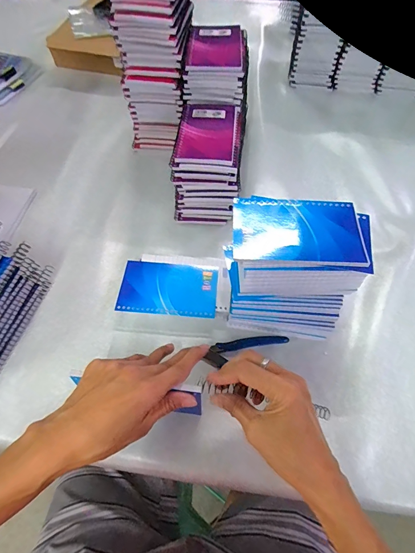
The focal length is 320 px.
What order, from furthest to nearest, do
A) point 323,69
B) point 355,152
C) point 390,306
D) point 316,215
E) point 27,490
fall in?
1. point 323,69
2. point 355,152
3. point 390,306
4. point 316,215
5. point 27,490

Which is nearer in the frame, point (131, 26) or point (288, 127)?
point (131, 26)

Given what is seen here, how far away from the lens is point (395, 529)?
98.1 centimetres

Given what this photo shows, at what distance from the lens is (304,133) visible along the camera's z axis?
66.1 centimetres

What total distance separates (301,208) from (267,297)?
0.108 metres

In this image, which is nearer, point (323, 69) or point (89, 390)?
point (89, 390)

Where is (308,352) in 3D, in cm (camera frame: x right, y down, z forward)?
(12.8, 9.7, 40.9)

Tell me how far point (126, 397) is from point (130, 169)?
17.49 inches

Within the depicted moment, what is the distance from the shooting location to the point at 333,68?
2.308ft

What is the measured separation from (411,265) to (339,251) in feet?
0.757

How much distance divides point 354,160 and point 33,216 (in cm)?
58.9

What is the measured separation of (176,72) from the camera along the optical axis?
19.62 inches

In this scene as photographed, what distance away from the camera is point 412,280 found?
459mm

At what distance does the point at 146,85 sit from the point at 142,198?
0.572 feet

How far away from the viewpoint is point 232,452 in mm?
351

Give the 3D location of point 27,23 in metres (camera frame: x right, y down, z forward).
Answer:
(-0.602, -0.845, 1.071)

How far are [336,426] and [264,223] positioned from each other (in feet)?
0.782

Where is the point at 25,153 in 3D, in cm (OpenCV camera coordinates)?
(-35.5, -24.2, 62.8)

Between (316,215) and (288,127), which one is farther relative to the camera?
(288,127)

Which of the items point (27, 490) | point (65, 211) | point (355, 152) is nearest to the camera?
point (27, 490)

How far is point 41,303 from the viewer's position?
44.6cm

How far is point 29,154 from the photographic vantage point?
2.057 feet

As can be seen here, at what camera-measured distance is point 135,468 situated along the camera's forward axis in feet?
1.132
